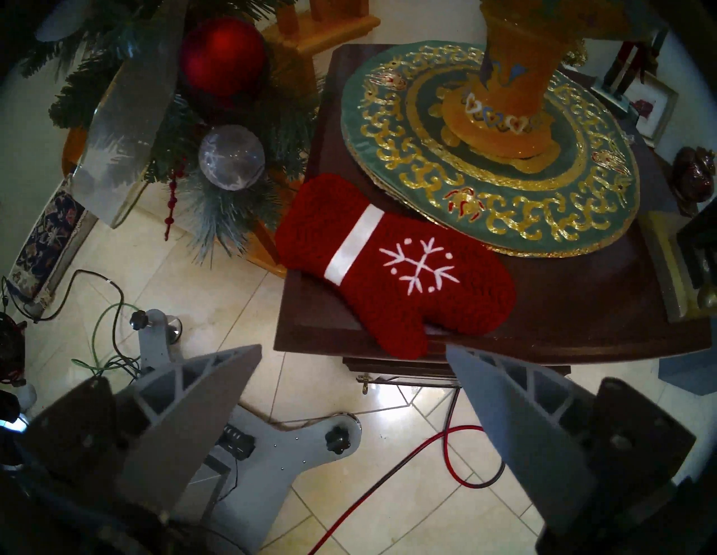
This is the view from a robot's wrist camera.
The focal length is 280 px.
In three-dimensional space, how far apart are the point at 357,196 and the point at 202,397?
Around 12.0cm.

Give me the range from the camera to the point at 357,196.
Around 15.0cm.

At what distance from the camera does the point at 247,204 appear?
Around 37.2cm.

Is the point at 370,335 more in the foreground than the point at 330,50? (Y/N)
Y.

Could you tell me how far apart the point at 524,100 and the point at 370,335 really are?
Around 18.3cm.

